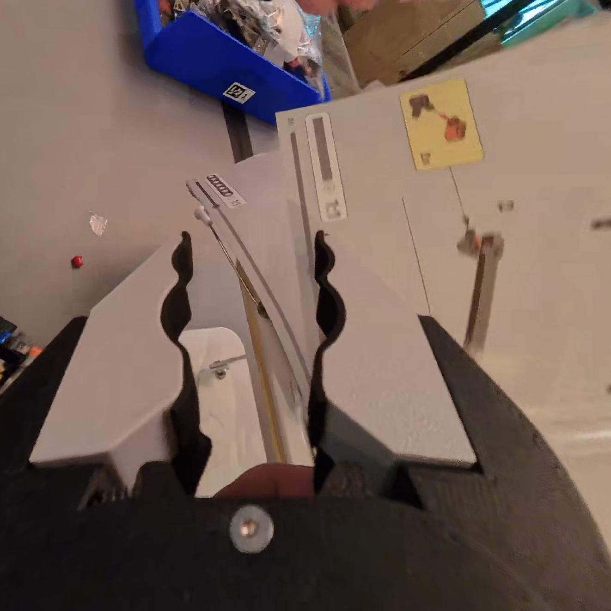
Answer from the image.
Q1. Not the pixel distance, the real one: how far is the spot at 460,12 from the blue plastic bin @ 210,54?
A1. 3091 millimeters

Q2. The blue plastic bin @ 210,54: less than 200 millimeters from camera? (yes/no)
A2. No

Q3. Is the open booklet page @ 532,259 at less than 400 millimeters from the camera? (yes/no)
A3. Yes

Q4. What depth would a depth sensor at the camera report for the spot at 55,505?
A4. 53 millimeters

